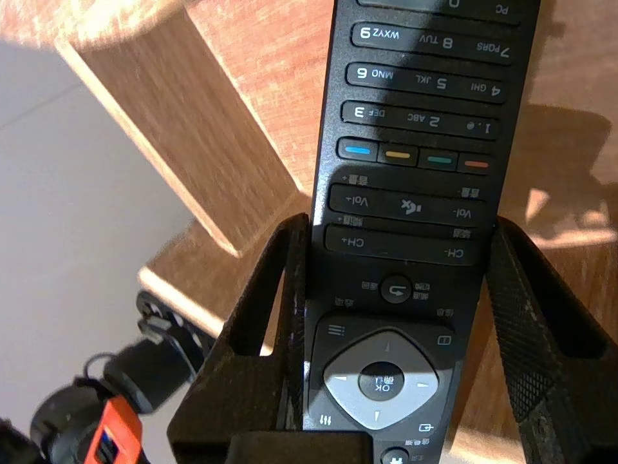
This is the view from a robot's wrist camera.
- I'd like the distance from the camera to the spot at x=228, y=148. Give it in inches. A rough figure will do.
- Measured from the camera, the spot at x=228, y=148 is 10 in away.
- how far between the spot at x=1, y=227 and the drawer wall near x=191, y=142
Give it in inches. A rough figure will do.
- The estimated distance from the drawer wall near x=191, y=142 to the spot at x=1, y=227 is 26 in.
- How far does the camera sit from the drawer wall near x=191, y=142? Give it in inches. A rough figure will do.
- The distance from the camera to the drawer wall near x=191, y=142 comes out to 9 in.
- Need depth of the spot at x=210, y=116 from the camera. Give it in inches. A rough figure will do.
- Looking through the camera, the spot at x=210, y=116 is about 9 in away.
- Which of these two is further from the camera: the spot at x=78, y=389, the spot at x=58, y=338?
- Between the spot at x=78, y=389 and the spot at x=58, y=338, the more distant from the lens is the spot at x=58, y=338.
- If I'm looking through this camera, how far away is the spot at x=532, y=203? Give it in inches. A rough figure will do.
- Along the camera's viewing axis, the spot at x=532, y=203 is 7 in out.
